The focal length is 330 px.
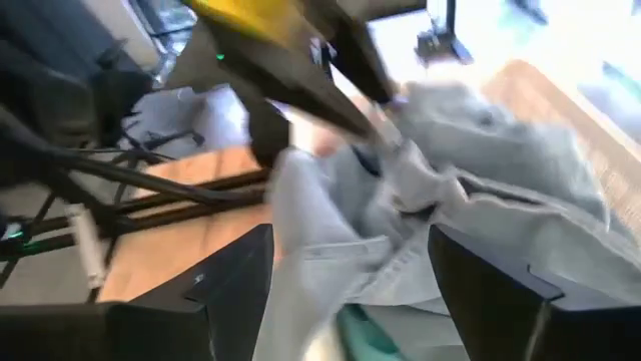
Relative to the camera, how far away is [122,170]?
0.539m

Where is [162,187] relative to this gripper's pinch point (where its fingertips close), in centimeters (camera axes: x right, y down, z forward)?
(-29.7, -0.8, 45.9)

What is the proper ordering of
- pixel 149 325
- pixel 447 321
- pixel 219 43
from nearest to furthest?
pixel 149 325 → pixel 219 43 → pixel 447 321

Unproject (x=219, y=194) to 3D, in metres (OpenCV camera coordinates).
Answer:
(-0.198, 0.024, 0.609)

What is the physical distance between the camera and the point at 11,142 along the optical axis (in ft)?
1.559

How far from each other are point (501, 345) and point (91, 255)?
2.280 feet

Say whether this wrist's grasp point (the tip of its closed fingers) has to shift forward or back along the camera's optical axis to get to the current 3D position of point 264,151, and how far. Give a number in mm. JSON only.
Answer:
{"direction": "forward", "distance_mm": 399}

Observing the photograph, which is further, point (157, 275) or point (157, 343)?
point (157, 275)

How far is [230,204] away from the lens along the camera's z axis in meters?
0.620

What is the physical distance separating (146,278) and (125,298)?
43mm

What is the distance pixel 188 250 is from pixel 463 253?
58.0cm

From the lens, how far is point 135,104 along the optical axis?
2011mm

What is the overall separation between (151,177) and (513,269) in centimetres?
59.9

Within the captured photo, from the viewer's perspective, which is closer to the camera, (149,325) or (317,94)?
(149,325)

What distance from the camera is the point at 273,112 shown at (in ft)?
1.581

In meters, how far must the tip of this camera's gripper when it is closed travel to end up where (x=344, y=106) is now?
0.088

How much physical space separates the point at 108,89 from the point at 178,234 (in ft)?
4.690

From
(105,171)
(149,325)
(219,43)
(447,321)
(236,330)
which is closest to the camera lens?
(149,325)

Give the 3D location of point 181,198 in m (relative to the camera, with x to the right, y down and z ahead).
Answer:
(-0.262, 0.030, 0.590)

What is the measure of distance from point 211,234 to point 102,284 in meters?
0.211

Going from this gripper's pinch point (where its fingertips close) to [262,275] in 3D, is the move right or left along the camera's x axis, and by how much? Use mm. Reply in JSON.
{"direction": "left", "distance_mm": 28}

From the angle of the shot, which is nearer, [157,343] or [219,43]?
[157,343]

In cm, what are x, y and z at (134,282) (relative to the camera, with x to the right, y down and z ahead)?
(-33.3, 17.6, 56.3)

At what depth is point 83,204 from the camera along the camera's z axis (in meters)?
0.582

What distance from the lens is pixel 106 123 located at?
1695 millimetres

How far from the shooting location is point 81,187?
0.568 meters

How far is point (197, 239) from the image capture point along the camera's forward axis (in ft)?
1.941
